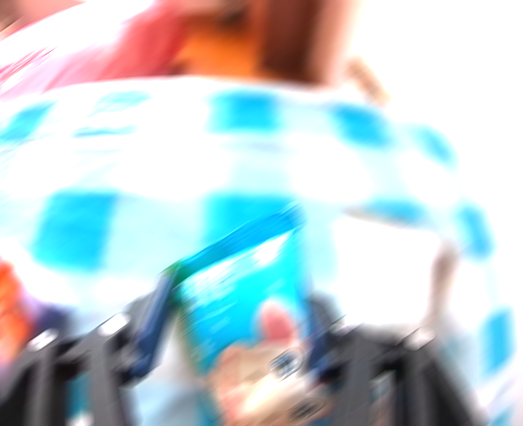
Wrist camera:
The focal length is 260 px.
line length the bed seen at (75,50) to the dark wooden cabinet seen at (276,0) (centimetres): 102.9
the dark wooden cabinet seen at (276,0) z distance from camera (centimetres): 97.5
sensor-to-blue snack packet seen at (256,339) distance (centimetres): 8.8
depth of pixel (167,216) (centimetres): 14.4
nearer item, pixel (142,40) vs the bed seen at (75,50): bed seen at (75,50)
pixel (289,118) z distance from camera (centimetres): 20.9
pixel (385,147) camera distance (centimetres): 21.5
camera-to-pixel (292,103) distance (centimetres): 22.1
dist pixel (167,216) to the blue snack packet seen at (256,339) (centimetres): 9.0
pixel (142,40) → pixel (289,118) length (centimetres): 84.8
